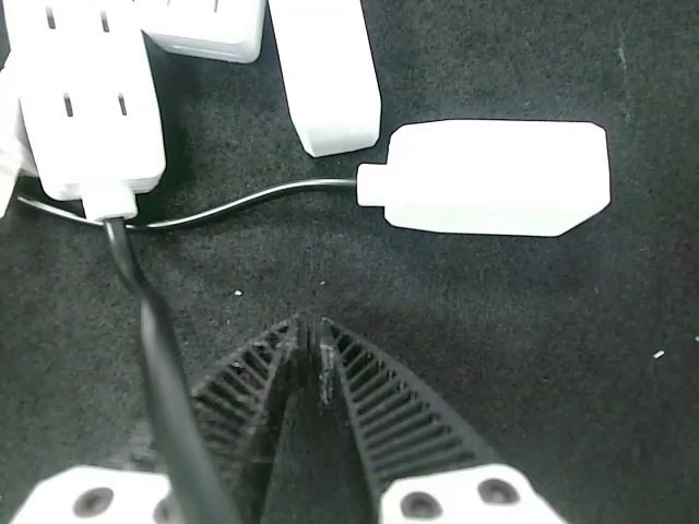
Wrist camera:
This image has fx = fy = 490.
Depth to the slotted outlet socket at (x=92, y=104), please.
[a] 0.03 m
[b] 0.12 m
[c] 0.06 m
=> [b] 0.12 m
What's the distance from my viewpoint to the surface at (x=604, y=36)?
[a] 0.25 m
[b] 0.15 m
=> [b] 0.15 m
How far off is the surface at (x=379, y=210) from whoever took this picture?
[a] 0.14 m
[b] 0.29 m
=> [a] 0.14 m
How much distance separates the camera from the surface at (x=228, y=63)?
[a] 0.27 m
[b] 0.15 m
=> [b] 0.15 m
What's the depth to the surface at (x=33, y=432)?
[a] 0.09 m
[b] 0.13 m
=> [b] 0.13 m
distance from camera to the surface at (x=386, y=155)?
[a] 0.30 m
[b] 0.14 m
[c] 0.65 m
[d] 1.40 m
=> [b] 0.14 m
